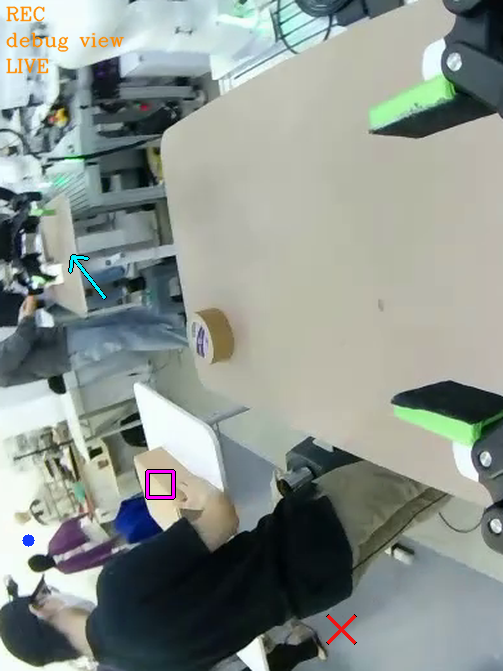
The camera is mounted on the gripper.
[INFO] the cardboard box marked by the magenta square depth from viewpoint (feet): 4.4
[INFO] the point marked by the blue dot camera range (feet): 14.6
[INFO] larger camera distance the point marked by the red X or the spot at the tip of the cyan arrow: point marked by the red X
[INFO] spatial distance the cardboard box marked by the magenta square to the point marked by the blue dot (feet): 13.9
